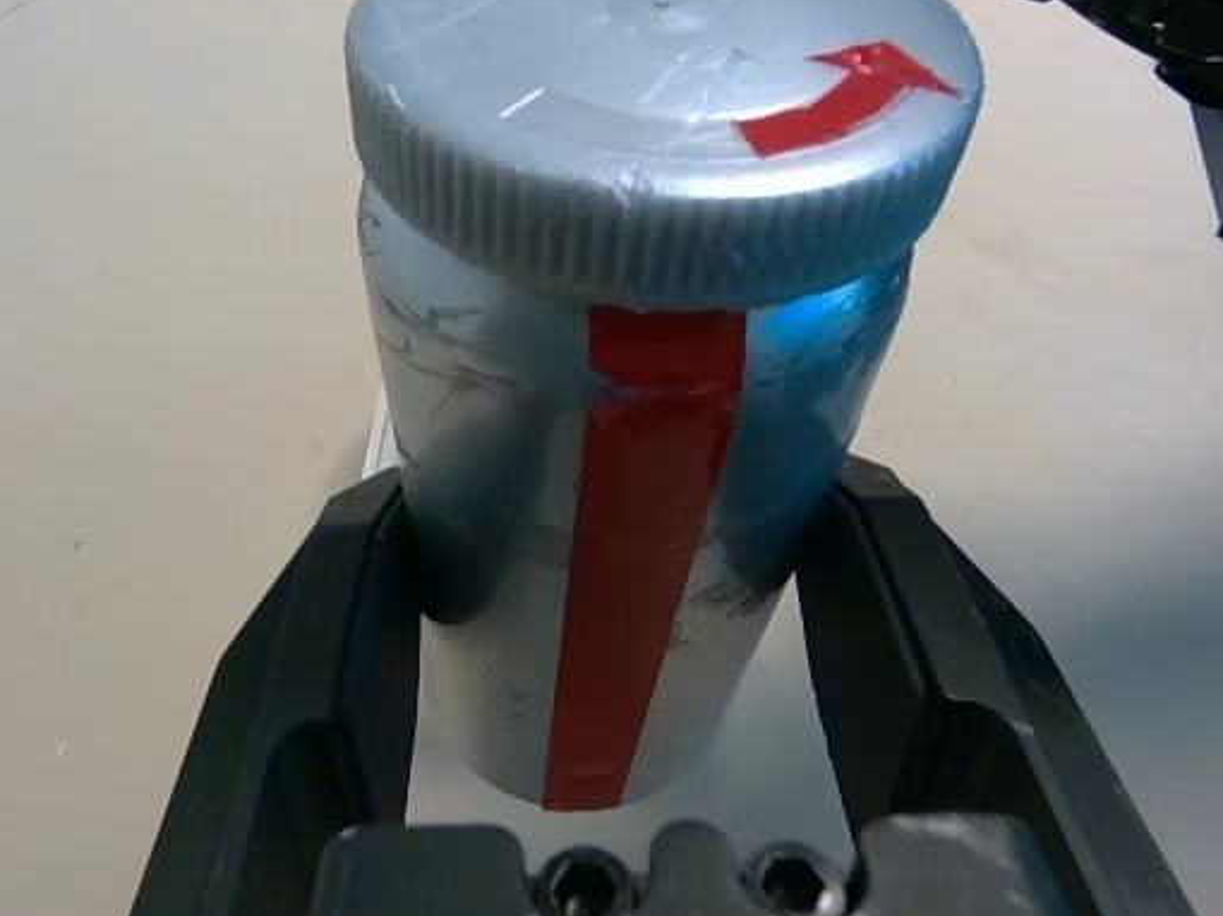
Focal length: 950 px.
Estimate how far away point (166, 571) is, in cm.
26.2
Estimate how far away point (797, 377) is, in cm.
7.8
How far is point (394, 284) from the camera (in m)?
0.080
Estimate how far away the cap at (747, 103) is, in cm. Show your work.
True size ≈ 4.7 cm
Edge pixels: (351, 103), (977, 103)
Size in pixels = 977 − 351 = 626 px
Distance = focal length × true size ÷ size in pixels = 950 × 4.7 ÷ 626 = 7.1 cm
